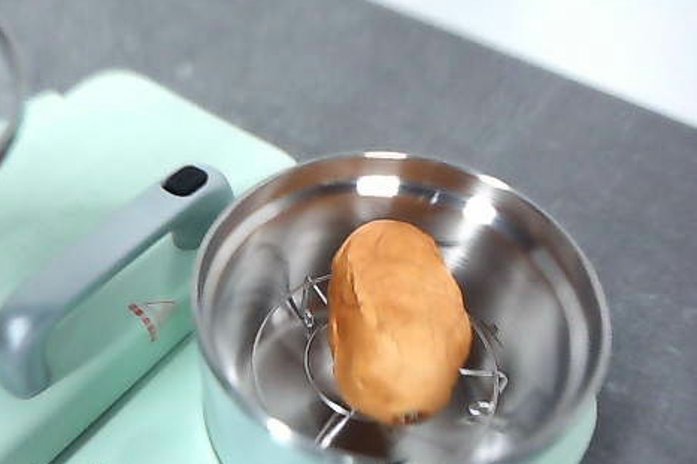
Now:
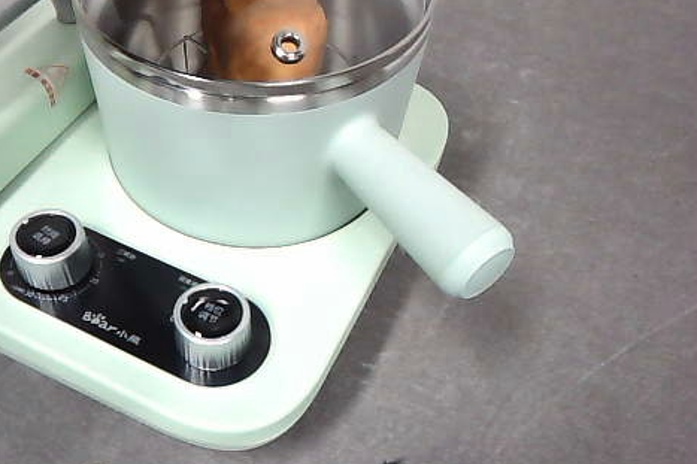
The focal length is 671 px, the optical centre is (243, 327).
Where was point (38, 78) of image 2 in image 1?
[140, 316]
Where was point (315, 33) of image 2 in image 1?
[456, 353]
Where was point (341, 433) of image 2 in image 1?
out of view
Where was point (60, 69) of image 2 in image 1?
[165, 304]
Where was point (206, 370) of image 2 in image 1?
out of view
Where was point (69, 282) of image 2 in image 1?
out of view
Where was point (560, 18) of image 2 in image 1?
out of view
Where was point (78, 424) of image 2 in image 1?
out of view
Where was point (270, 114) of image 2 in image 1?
out of view
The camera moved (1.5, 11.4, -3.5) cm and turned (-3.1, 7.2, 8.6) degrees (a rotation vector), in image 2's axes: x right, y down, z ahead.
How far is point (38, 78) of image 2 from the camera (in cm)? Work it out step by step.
Same point in image 1: (140, 316)
Lens distortion: small
Without the rotation = (140, 316) rotated by (3.1, -7.2, -8.6) degrees = (48, 301)
Shift in y = 301 − 78 = 223 px
Pixels from centre = 301 − 327 = -26 px
Depth = (focal length × move down − pixels from centre × move ahead) / shift = (671 × 11.4 − (-26) × (-3.5)) / 223 = (7649.4 − 91) / 223 = 7558.4 / 223 = 33.9 cm
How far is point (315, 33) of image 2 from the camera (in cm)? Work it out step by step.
Same point in image 1: (456, 353)
Lens distortion: small
Without the rotation = (456, 353) rotated by (3.1, -7.2, -8.6) degrees = (365, 292)
Shift in y = 292 − 33 = 259 px
Pixels from centre = 292 − 327 = -35 px
Depth = (focal length × move down − pixels from centre × move ahead) / shift = (671 × 11.4 − (-35) × (-3.5)) / 259 = (7649.4 − 122.5) / 259 = 7526.9 / 259 = 29.1 cm
